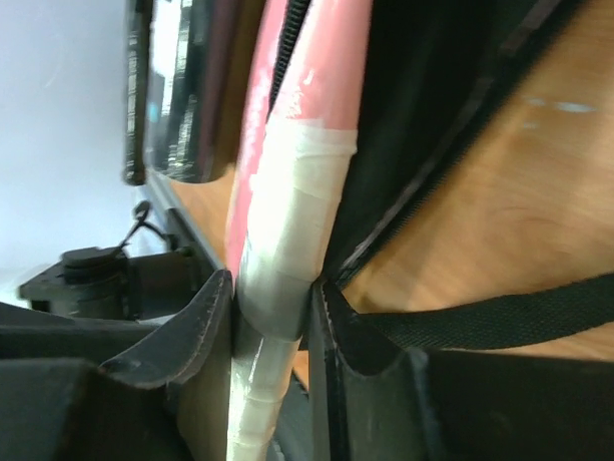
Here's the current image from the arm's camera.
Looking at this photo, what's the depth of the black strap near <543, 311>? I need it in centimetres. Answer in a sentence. The distance between the lens and the black strap near <543, 311> is 14.6 centimetres.
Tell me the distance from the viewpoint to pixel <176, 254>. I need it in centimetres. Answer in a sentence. The depth of pixel <176, 254> is 42.2 centimetres.
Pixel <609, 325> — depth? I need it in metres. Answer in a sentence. From the lens, pixel <609, 325> is about 0.134 metres away.
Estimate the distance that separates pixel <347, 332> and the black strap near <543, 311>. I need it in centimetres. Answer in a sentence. The direct distance between pixel <347, 332> and the black strap near <543, 311> works out to 8.9 centimetres.
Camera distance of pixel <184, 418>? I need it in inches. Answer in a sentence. Pixel <184, 418> sits 2.3 inches from the camera.
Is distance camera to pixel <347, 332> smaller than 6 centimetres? Nope
